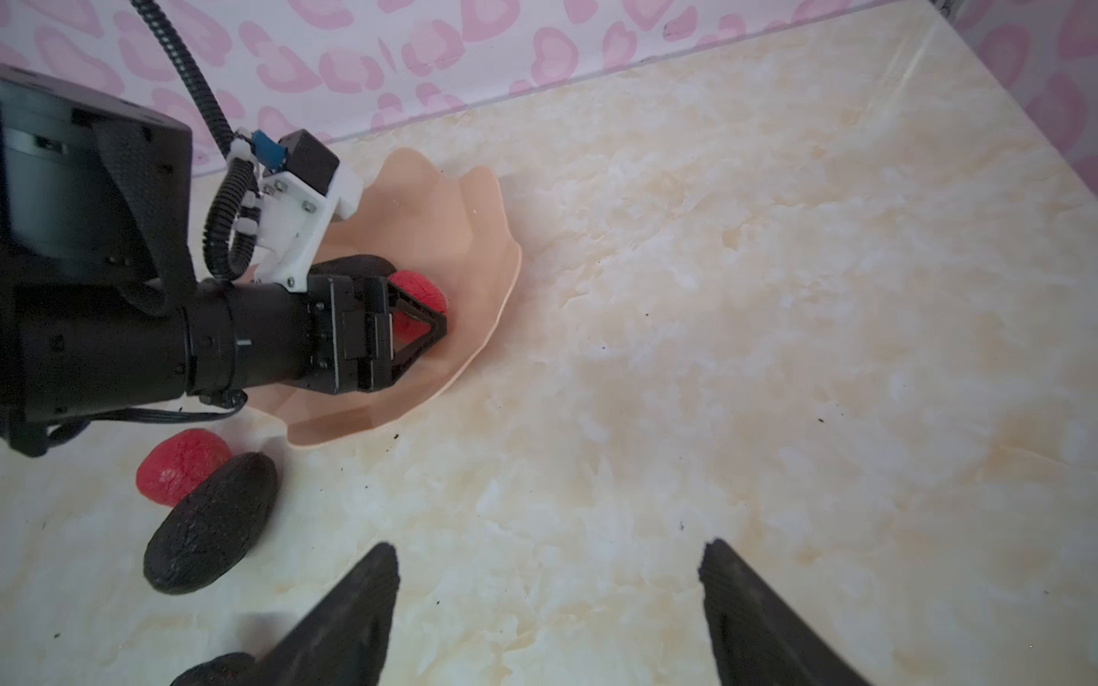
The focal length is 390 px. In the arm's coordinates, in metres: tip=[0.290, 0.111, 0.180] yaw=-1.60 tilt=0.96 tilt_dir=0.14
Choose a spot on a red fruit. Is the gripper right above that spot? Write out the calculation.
Red fruit: at (192, 453)
Where the gripper would land: (605, 557)
Error right in the image ≈ -0.306 m
Error up in the image ≈ 0.067 m
Image right, in the arm's axes = (cos(yaw), sin(yaw)) = (cos(-1.60), sin(-1.60)) = (-0.029, -1.000)
Image up, in the arm's axes = (-sin(yaw), cos(yaw)) = (1.000, -0.029)
Move = error right × image right + error up × image up = -0.306 × (-0.029, -1.000) + 0.067 × (1.000, -0.029) = (0.076, 0.304) m
Goal = tip + move = (0.290, 0.111) + (0.076, 0.304) = (0.366, 0.415) m
Length of the move = √(0.076² + 0.304²) = 0.313 m
Lined up (within 0.02 m)? 0.313 ≥ 0.02, so no
